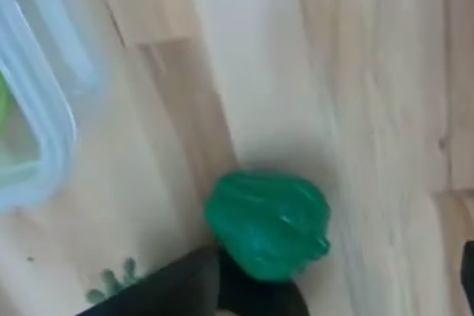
Give your best guess for how wide the dark green toy vegetable located at (x=266, y=212) is. Answer in centimeters. Just the number.
5.2
Find the depth of the dark green toy vegetable located at (x=266, y=212). Answer in centimeters. Just the number.
18.1
